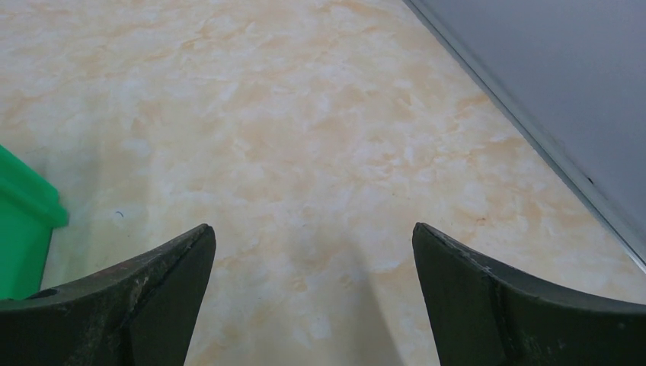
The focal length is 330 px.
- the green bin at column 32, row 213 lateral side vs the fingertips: left
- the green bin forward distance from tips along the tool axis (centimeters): 2.9
